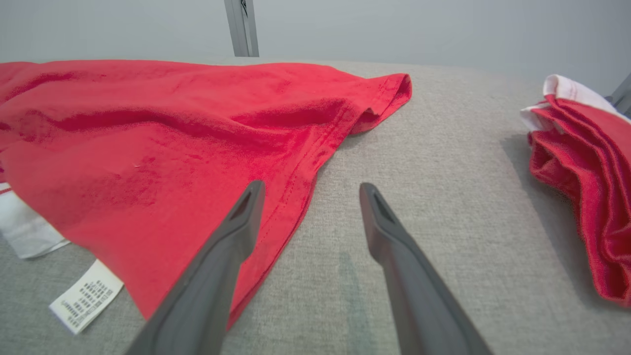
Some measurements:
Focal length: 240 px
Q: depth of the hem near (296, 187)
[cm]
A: 15.8 centimeters.
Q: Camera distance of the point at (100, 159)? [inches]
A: Around 6.3 inches.
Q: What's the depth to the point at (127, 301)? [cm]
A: 11.6 centimeters, roughly.
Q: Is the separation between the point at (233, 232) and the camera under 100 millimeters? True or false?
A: True.
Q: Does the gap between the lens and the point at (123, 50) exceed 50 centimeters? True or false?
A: True.
